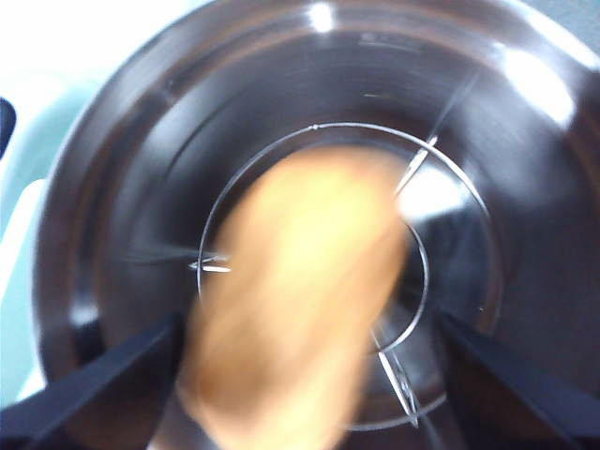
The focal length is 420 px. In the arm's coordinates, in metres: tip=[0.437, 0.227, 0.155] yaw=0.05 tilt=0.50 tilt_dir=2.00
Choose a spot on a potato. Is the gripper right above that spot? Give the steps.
Potato: pixel (295, 304)
Spot straight below the gripper: (310, 325)
Error right in the image ≈ -0.002 m
Error up in the image ≈ 0.008 m
Image right, in the arm's axes = (cos(yaw), sin(yaw)) = (cos(0.05), sin(0.05)) = (0.999, 0.050)
Image up, in the arm's axes = (-sin(yaw), cos(yaw)) = (-0.050, 0.999)
Move = error right * image right + error up * image up = -0.002 * (0.999, 0.050) + 0.008 * (-0.050, 0.999) = (-0.002, 0.008) m
Target = tip + move = (0.437, 0.227) + (-0.002, 0.008) = (0.435, 0.235) m
Length of the move = sqrt((-0.002)^2 + 0.008^2) = 0.008 m
Lined up (within 0.02 m)? 0.008 < 0.02, so yes
